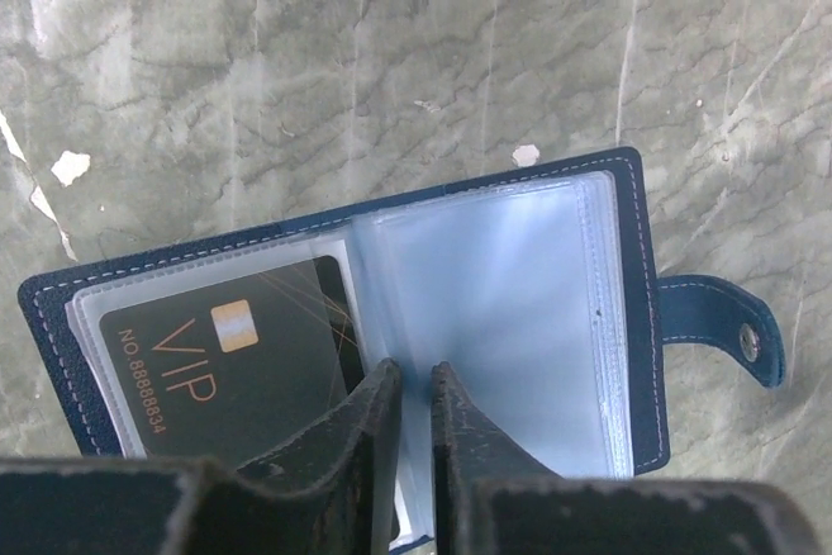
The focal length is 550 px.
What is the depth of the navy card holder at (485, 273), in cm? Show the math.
Actual span ≈ 17.7 cm
Opposite edges: (79, 442), (746, 292)
Apparent span = sqrt((746 - 79)^2 + (442 - 292)^2) = 684 px
Distance from the camera = focal length * actual span / apparent span = 550 * 17.7 / 684 = 14.2 cm
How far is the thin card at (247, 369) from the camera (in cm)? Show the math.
Actual span ≈ 5.5 cm
Opposite edges: (127, 400), (356, 341)
Apparent span = sqrt((356 - 127)^2 + (400 - 341)^2) = 236 px
Distance from the camera = focal length * actual span / apparent span = 550 * 5.5 / 236 = 12.8 cm
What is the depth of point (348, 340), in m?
0.140
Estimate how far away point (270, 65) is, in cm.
13.1
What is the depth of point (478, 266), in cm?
13.9
